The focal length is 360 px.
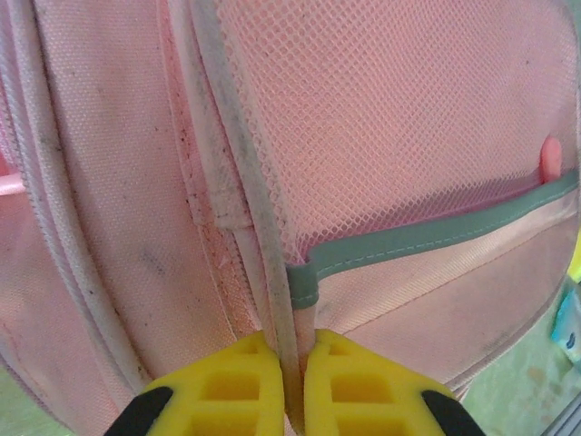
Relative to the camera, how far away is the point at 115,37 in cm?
7.9

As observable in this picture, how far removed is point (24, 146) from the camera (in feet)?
0.235

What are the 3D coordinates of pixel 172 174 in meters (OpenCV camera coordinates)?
(-0.029, -0.011, 0.088)

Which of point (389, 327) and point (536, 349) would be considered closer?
point (389, 327)

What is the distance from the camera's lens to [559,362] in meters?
0.518

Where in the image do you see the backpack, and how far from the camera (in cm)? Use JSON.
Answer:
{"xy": [119, 182], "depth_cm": 8.2}

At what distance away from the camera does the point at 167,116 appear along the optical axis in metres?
0.086

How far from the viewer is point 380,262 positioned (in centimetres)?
11.3

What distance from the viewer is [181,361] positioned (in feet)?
0.306

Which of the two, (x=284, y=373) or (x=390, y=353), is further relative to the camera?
(x=390, y=353)

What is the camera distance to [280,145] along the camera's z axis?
0.086 meters

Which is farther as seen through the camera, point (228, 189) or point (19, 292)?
point (19, 292)

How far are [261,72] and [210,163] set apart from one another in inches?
0.95

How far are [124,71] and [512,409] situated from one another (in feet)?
1.754

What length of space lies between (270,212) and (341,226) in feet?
0.104

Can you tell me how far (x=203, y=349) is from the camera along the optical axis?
9.6cm

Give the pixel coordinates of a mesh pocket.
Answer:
(390, 119)

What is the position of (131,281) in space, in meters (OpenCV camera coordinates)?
(-0.038, 0.015, 0.085)

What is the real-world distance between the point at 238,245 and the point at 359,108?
0.052 metres
